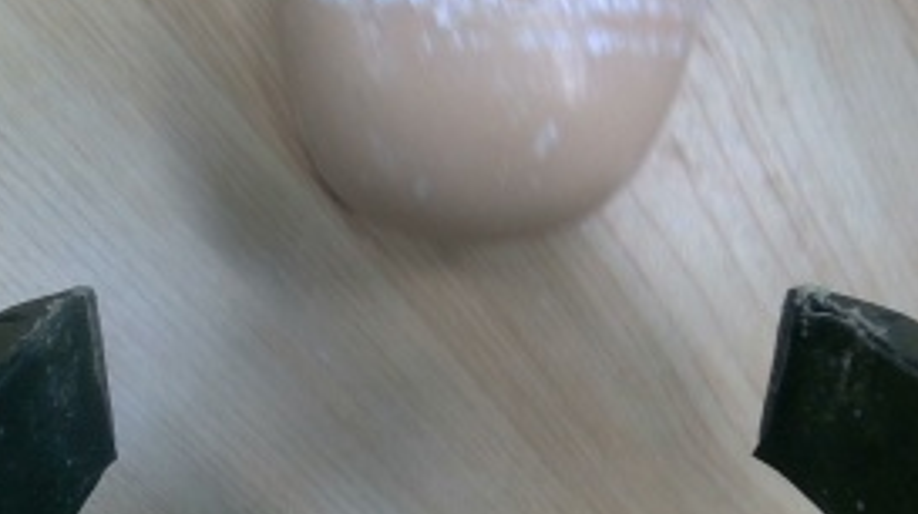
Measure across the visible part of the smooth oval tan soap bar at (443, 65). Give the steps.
Physical span: about 5.2 cm
Endpoints: (287, 65), (680, 65)
Apparent span = 680 - 287 = 393 px
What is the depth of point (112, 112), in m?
0.117
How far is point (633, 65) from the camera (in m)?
0.092
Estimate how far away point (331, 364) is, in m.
0.132
